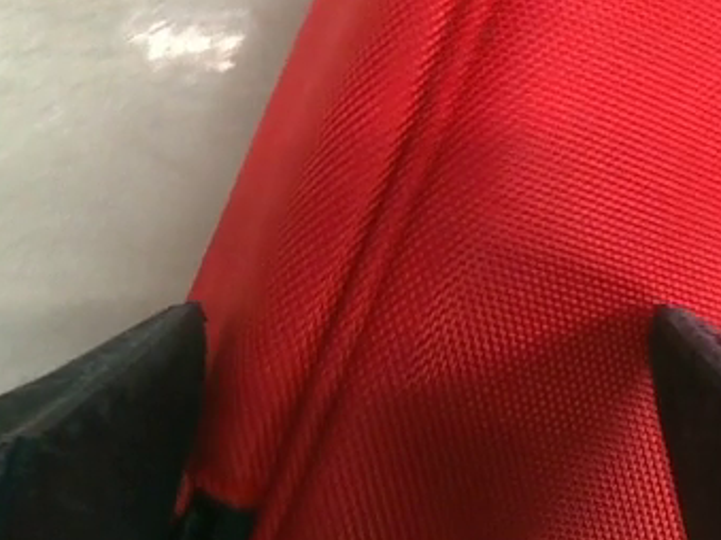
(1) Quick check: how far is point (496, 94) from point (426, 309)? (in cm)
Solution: 3.5
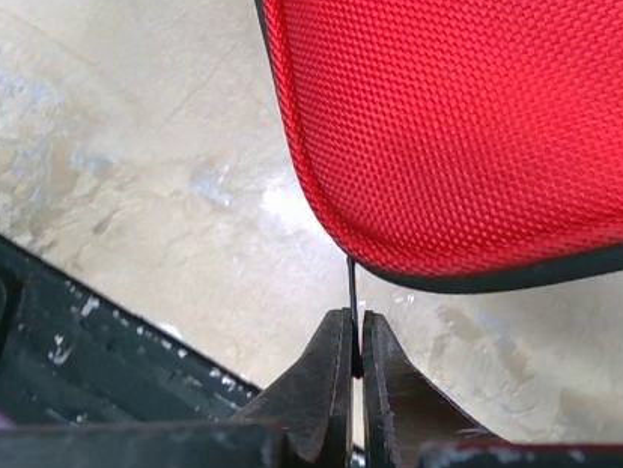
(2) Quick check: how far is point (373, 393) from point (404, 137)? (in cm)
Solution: 4.5
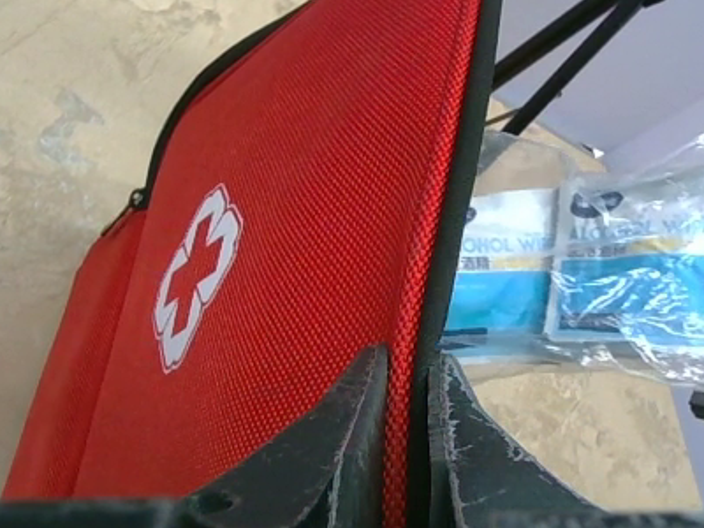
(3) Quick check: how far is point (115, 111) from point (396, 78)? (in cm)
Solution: 35.0
